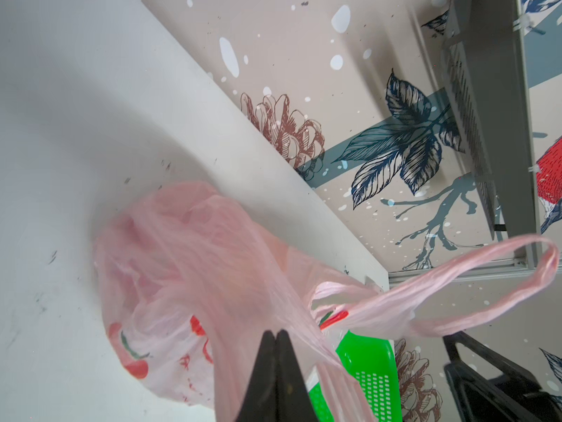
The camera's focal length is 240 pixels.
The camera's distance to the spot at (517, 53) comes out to 23.3 centimeters.
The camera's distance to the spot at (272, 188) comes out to 51.9 centimeters.
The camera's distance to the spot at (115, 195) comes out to 27.8 centimeters.
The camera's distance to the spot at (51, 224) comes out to 22.8 centimeters.
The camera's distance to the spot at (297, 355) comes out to 15.6 centimeters.
